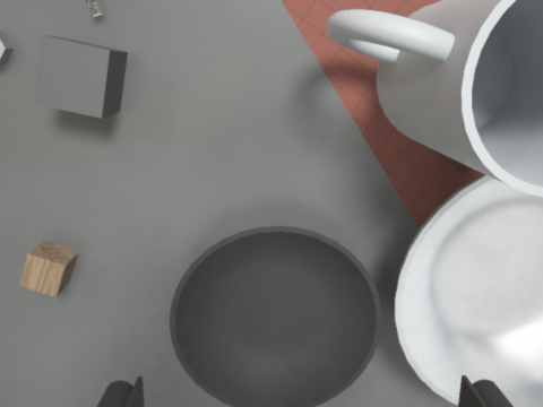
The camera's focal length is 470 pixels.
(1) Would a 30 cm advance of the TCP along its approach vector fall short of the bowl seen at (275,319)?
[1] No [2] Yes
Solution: 1
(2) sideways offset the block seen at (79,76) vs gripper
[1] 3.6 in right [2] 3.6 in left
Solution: 2
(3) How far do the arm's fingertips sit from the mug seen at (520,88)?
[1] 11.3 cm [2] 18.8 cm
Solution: 2
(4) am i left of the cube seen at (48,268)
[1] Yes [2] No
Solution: 2
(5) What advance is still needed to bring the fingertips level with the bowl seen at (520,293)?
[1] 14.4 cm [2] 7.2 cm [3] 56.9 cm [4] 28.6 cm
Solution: 1
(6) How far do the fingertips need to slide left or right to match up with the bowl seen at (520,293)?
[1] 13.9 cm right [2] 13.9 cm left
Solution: 1
